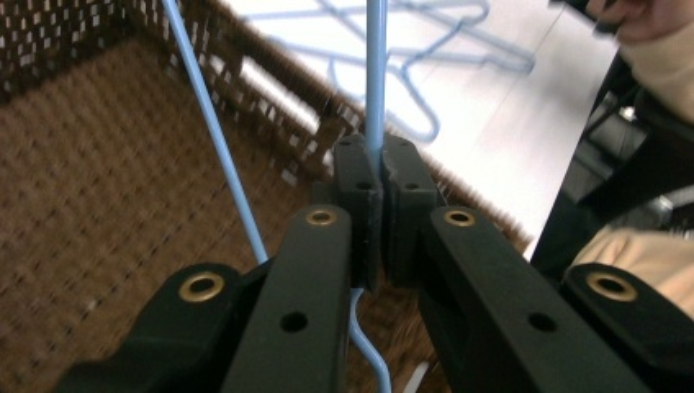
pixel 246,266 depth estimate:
27.7 cm
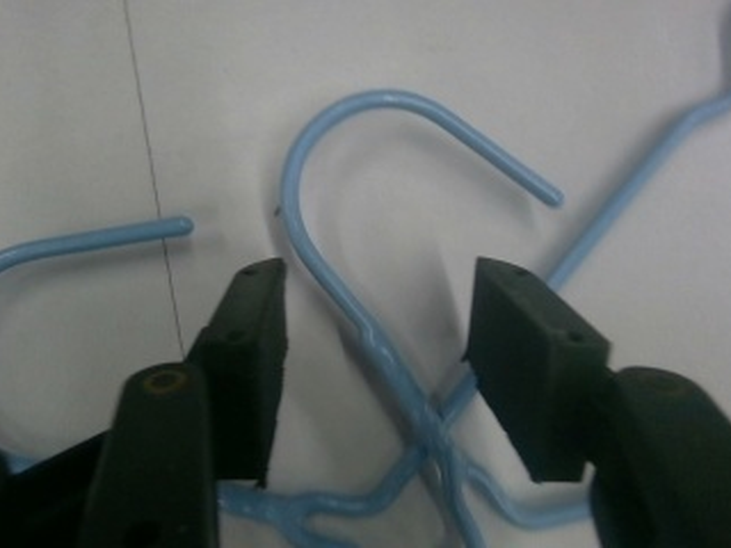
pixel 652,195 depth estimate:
13.4 cm
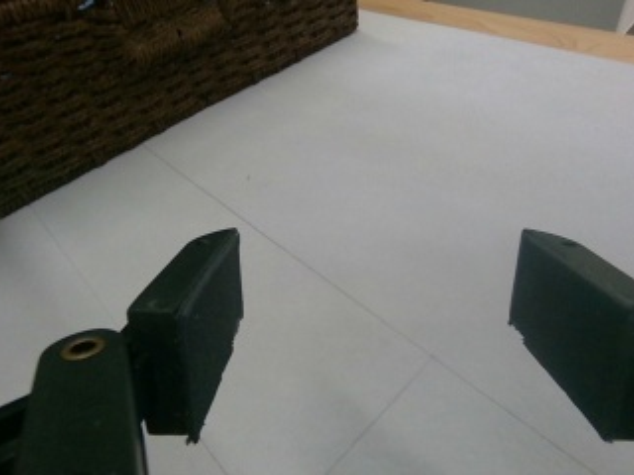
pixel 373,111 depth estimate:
33.4 cm
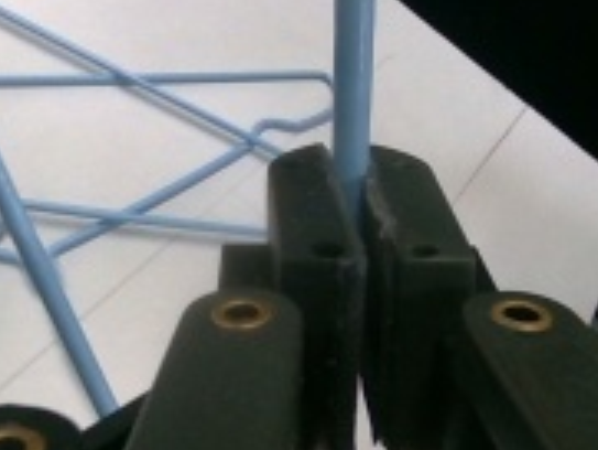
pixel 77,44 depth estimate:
37.4 cm
